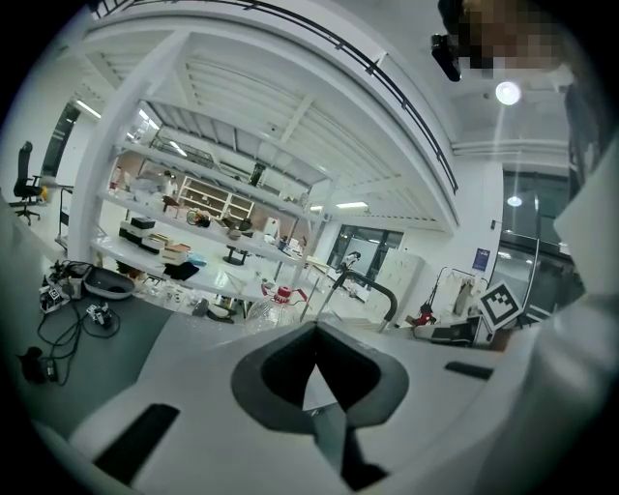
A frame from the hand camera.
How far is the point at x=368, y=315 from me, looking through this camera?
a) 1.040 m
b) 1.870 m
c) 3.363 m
c)
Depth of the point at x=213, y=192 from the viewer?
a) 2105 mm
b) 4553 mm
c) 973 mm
b)
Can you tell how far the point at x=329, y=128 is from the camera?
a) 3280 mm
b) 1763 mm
b)
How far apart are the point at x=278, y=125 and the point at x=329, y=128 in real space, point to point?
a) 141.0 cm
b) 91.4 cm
b)
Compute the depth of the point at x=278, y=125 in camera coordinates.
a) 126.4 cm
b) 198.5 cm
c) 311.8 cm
b)
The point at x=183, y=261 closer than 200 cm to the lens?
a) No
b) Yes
b)
